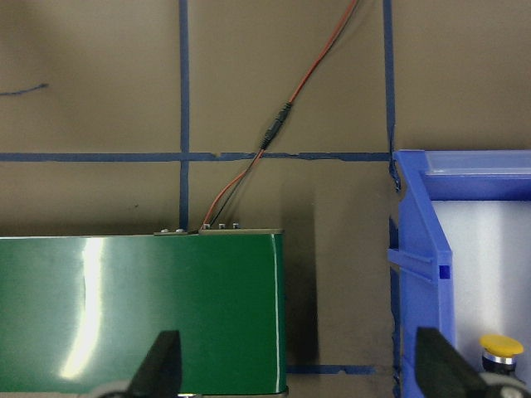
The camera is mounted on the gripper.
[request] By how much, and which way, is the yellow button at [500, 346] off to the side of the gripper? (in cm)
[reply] 21.6 centimetres to the right
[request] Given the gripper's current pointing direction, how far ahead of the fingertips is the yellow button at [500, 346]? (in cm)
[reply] 20.5 centimetres
